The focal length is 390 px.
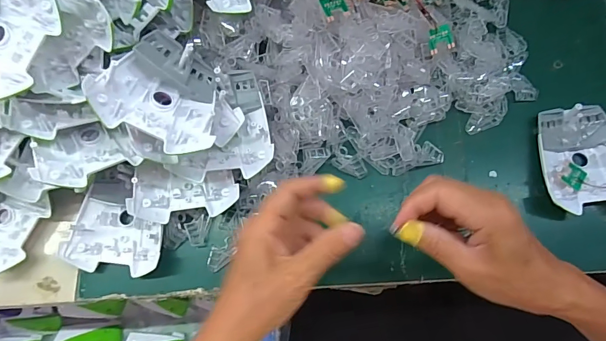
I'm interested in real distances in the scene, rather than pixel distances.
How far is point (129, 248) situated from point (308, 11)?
0.985 feet

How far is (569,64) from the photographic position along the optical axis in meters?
0.423

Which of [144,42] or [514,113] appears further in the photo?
[514,113]

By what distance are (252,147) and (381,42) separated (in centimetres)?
16.3

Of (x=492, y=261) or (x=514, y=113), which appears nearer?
(x=492, y=261)

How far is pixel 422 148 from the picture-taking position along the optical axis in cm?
40.3

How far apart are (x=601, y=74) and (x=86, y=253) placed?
0.591m

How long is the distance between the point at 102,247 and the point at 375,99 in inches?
12.51

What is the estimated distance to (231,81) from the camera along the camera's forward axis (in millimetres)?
398

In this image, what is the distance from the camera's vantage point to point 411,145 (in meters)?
0.394

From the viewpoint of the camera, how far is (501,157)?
1.324 feet

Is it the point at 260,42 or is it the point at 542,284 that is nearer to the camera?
the point at 542,284

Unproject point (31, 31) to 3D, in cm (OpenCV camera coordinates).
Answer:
(-21.8, -11.3, 32.4)

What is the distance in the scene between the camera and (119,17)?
38.8cm

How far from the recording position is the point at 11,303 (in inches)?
16.30

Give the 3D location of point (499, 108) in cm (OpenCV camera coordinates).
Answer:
(21.7, -6.9, 41.2)

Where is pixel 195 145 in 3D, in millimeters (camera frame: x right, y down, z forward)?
(-91, -22, 335)

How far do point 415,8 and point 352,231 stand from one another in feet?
0.812

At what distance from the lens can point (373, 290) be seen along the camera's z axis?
393 millimetres

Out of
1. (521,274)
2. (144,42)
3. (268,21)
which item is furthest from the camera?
(268,21)

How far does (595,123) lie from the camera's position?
39.3 cm

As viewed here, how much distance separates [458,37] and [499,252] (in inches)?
10.86

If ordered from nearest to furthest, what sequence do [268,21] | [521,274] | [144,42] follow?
1. [521,274]
2. [144,42]
3. [268,21]
